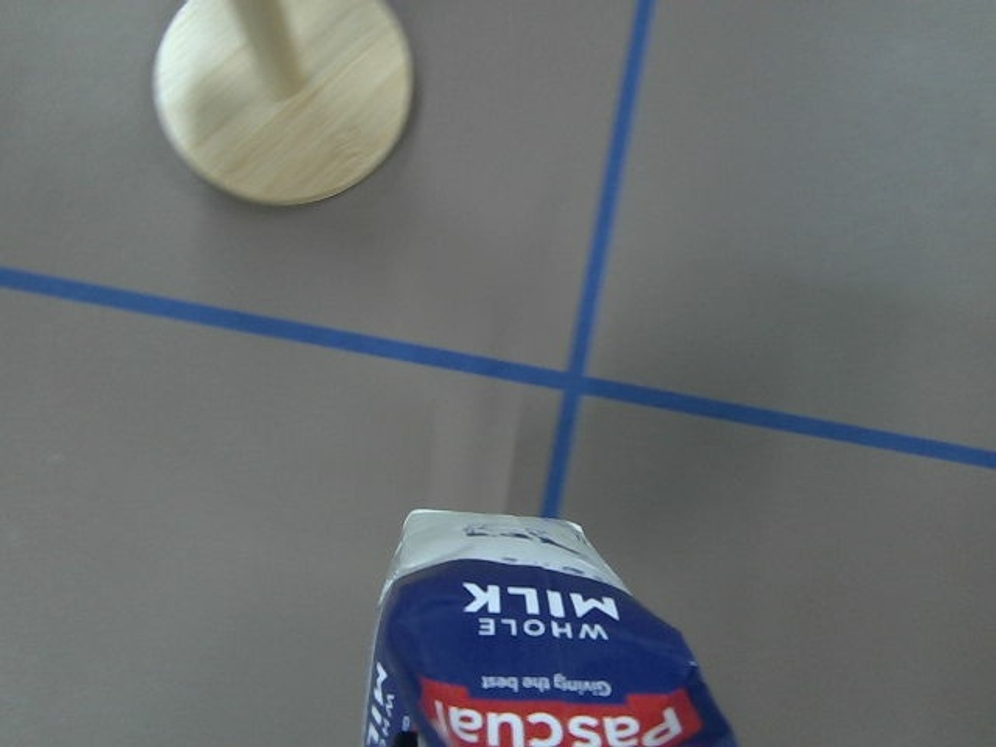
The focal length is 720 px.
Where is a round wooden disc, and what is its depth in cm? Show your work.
Position in the image: (305, 147)
Edges: (156, 102), (410, 102)
Apparent span = 410 − 156 = 254 px
Real span ≈ 13.0 cm
Distance from the camera = focal length × real span / apparent span = 720 × 13.0 / 254 = 36.9 cm
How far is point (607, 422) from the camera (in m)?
0.39
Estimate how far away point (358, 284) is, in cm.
38.3
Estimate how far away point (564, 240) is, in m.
0.40
